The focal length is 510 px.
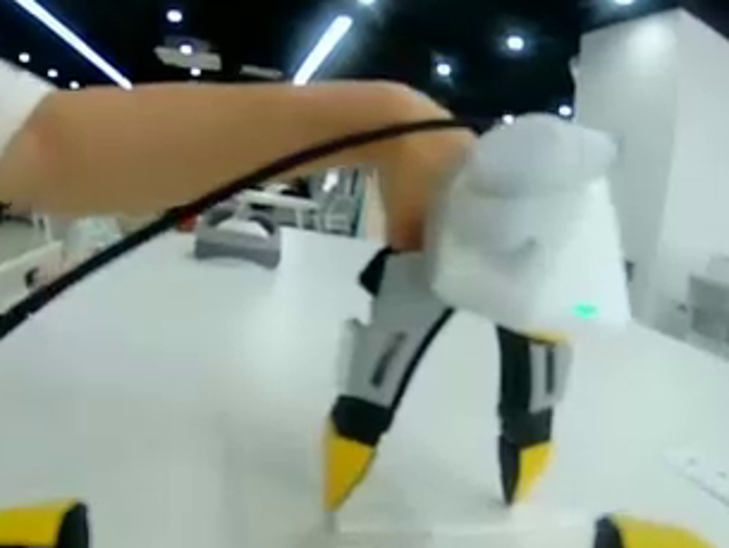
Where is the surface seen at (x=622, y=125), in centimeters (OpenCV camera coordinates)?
(153.1, -87.4, 261.0)

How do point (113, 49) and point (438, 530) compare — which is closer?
point (438, 530)

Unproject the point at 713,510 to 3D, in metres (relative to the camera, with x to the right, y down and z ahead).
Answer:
(0.269, 0.177, 0.284)

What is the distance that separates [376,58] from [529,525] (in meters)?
5.020

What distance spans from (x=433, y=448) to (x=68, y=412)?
9.93 inches

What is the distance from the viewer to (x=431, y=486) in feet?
0.954

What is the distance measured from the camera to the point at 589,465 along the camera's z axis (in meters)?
0.350

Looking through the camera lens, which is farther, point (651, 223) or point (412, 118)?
point (651, 223)

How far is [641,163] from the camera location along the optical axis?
2.458 metres

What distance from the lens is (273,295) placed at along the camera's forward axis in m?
0.712

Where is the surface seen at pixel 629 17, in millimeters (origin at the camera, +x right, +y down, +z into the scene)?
(1716, -1632, 2599)

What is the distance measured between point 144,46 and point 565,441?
5.465m

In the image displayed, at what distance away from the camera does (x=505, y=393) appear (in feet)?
0.864

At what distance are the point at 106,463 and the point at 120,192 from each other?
0.485ft

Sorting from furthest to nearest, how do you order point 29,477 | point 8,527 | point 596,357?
point 596,357, point 29,477, point 8,527

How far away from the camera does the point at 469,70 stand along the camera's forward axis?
4.699 meters

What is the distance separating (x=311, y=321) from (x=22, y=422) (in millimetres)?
400

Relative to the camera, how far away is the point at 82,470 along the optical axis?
22.3 centimetres

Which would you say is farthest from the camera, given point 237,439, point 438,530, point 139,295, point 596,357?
point 596,357

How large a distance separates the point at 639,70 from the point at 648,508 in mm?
2976

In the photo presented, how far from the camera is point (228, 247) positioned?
912 millimetres

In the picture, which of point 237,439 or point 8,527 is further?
point 237,439

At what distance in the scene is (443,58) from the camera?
4.651m
